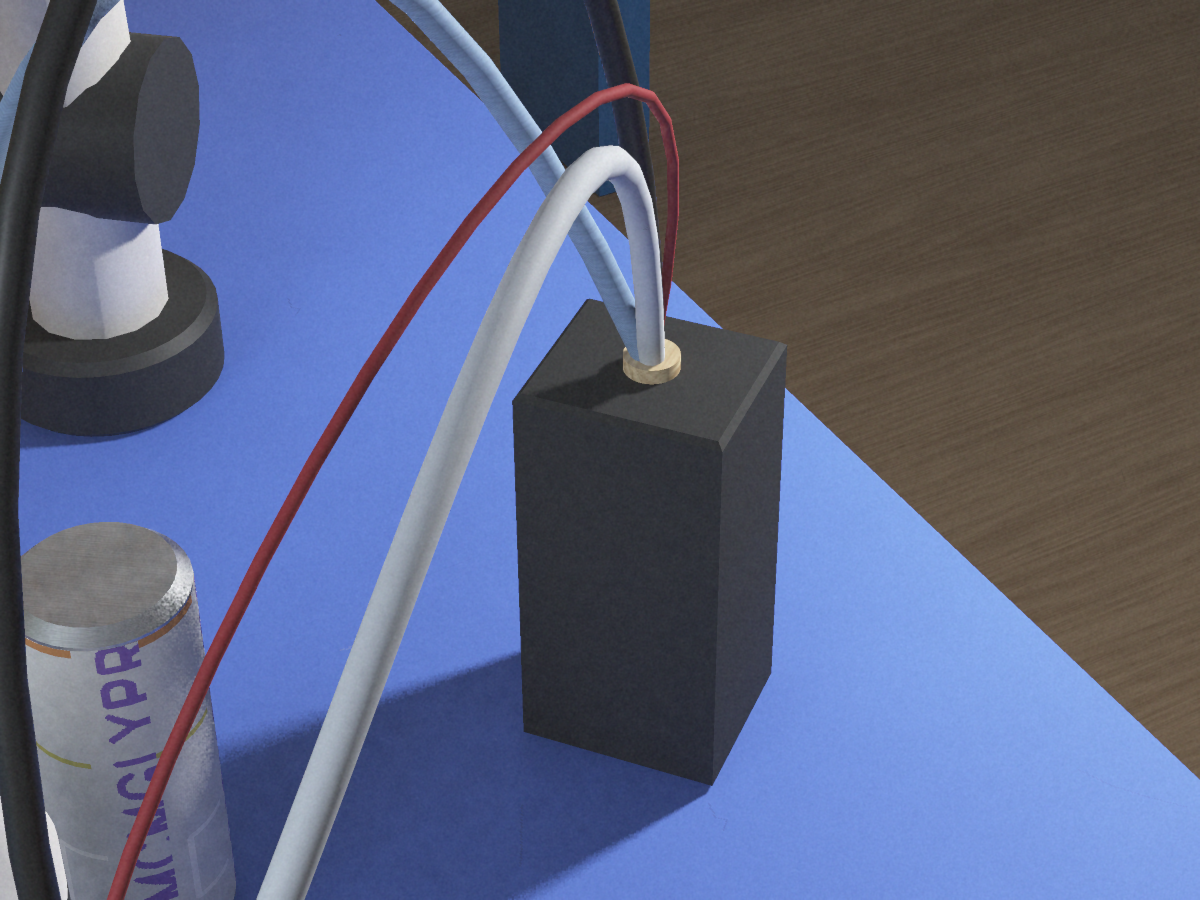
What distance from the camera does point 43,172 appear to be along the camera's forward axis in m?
0.457

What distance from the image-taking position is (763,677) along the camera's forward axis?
84.7 cm

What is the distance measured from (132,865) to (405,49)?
2.528 feet

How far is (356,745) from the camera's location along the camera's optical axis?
46.1cm

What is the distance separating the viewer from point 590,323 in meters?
0.779

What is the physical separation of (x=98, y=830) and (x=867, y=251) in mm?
1547

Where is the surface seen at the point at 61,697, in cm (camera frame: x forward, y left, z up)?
(69.2, 14.8, -6.8)

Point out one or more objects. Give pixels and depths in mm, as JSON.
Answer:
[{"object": "can", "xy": [123, 711], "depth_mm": 695}]

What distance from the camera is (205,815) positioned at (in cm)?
73.8

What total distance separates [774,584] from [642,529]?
3.37 inches

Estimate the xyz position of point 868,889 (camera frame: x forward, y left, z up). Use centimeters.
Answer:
(78.2, -8.3, -13.7)

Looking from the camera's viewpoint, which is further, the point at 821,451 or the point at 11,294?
the point at 821,451

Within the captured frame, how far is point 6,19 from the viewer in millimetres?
871

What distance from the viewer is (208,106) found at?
116.5 centimetres

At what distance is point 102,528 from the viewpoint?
0.713 meters

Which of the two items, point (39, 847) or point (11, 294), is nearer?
point (11, 294)

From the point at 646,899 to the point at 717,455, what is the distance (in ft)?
0.482
